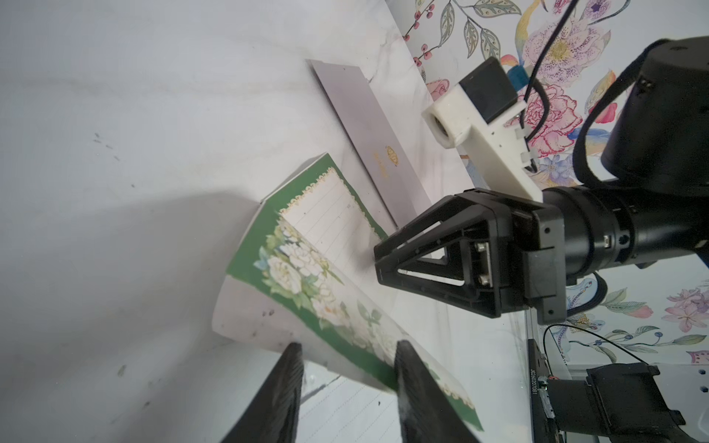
1. The grey envelope at pixel column 367, row 141: lateral and vertical shift needed to align the TCP?
Approximately 0.7 inches right and 1.4 inches up.
2. How far is the grey envelope at pixel column 367, row 141 in front of your fingers, counting only the gripper's forward direction?
8.1 inches in the pointing direction.
